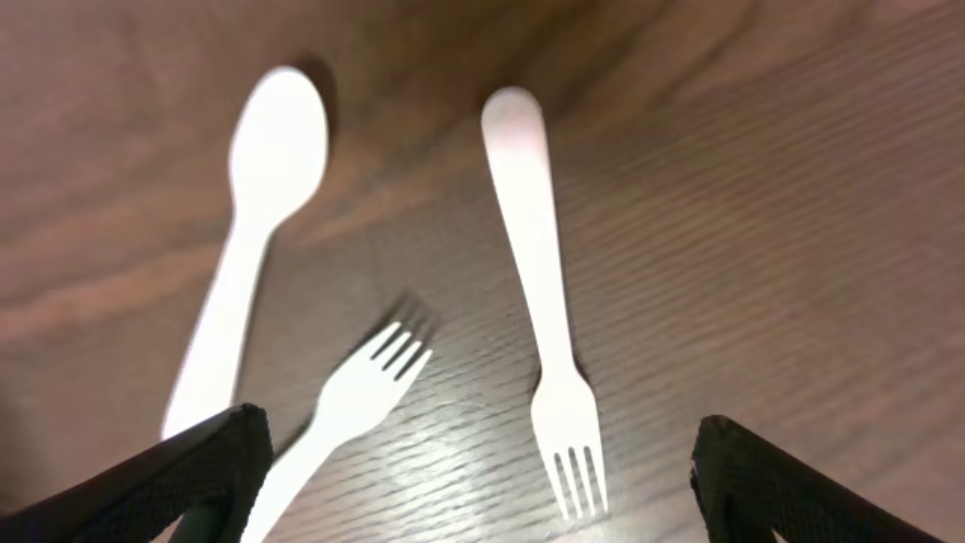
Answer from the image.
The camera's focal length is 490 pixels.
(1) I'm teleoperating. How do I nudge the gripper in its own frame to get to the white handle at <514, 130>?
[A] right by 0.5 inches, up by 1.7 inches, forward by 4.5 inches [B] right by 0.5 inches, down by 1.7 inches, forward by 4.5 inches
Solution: A
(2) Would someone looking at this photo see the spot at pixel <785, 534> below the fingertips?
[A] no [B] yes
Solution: B
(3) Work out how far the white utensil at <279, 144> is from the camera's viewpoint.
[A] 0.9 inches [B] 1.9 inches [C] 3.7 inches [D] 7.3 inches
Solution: D
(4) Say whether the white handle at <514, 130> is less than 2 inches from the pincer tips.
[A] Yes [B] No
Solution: B
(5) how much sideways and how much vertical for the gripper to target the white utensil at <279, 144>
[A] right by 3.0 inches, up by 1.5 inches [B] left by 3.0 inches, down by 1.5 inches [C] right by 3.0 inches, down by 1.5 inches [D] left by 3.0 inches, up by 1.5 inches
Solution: D
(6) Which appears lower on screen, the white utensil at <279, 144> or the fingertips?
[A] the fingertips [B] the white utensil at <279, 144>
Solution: A
